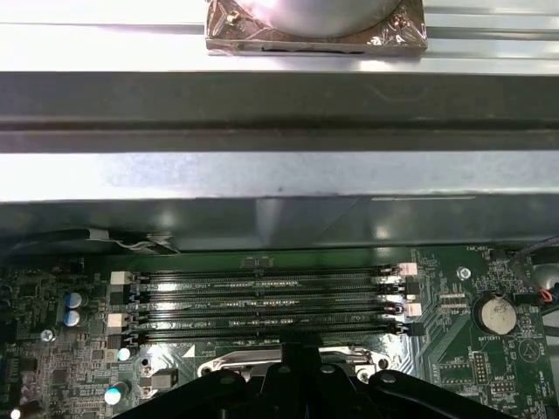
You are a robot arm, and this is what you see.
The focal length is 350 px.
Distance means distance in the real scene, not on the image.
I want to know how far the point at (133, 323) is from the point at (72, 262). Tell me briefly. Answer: approx 52 millimeters
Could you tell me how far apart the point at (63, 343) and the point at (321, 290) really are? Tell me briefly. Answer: Around 142 millimeters, point to point.
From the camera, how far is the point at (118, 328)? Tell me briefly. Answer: 168 millimeters, roughly.
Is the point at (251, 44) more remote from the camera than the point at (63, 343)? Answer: Yes.
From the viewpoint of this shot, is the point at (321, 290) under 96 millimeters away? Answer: No.
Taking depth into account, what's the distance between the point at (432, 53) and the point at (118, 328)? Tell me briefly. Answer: 279 millimeters or so.
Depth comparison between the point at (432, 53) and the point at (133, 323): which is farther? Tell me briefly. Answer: I think the point at (432, 53).
